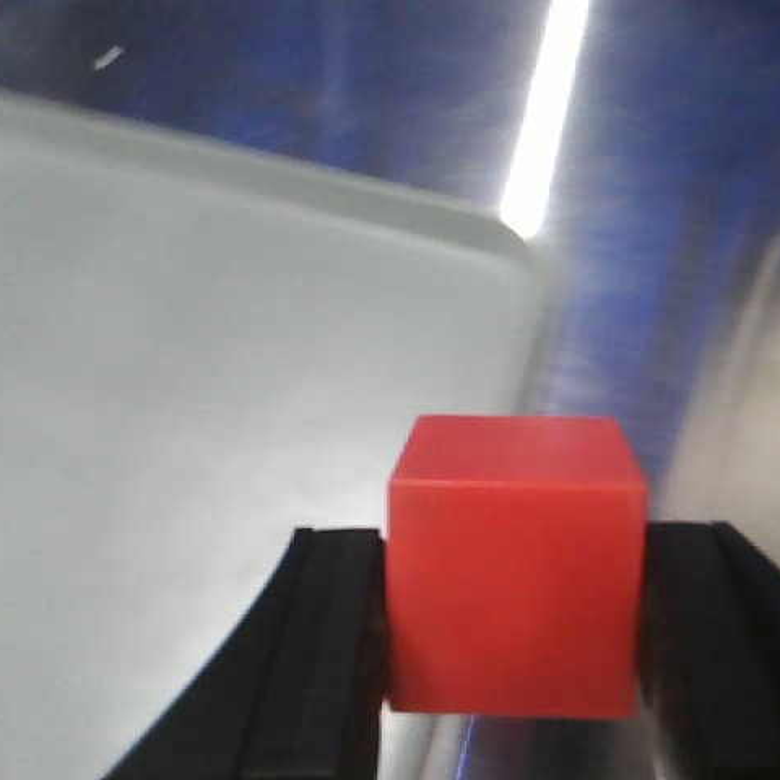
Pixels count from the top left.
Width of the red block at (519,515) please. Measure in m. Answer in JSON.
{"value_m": 0.032}
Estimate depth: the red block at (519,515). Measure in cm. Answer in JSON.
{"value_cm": 10.2}
